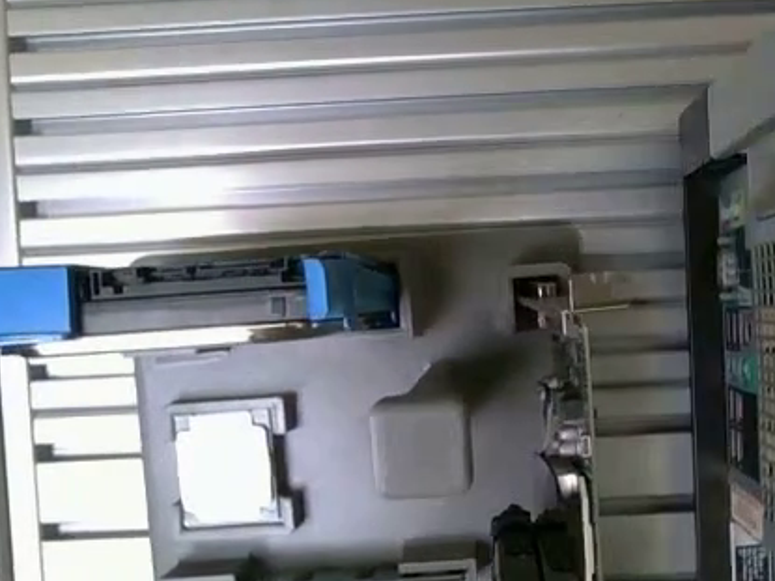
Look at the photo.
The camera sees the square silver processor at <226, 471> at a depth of 338 mm.
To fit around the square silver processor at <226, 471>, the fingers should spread 47 mm.
